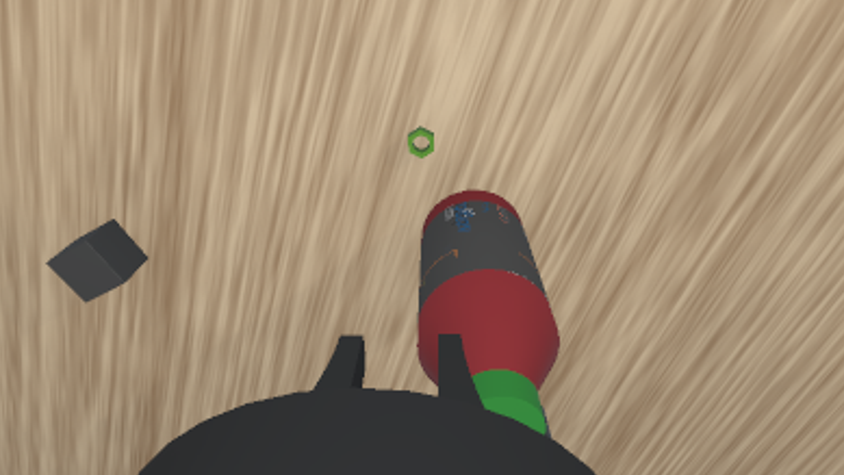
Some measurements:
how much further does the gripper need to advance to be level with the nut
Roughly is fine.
approximately 17 cm
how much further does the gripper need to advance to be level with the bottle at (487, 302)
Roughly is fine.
approximately 7 cm
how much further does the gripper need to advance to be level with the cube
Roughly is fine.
approximately 15 cm
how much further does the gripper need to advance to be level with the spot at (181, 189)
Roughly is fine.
approximately 17 cm
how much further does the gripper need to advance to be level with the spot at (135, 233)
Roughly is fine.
approximately 17 cm
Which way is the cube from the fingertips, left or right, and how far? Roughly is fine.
left 17 cm
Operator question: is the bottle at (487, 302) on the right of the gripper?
yes
